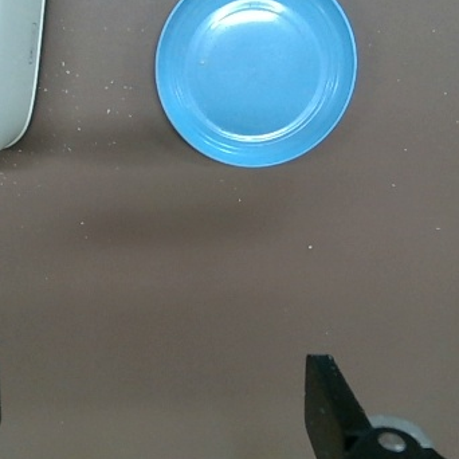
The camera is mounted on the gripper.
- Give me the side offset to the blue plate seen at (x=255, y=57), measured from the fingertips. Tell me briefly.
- Should be 7.9 centimeters right.
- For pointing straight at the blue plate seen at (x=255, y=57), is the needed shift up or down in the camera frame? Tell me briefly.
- Up from the camera's view.
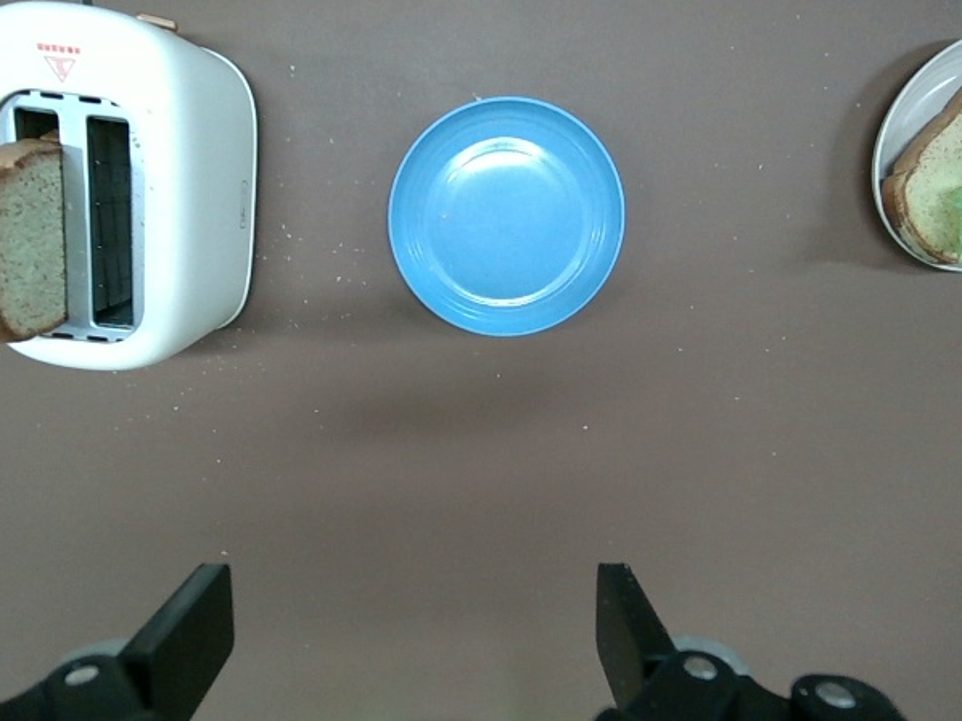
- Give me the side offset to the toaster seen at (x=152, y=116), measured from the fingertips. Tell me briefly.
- Should be 17.0 centimeters left.
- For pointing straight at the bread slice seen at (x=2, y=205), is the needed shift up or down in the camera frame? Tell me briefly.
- Up from the camera's view.
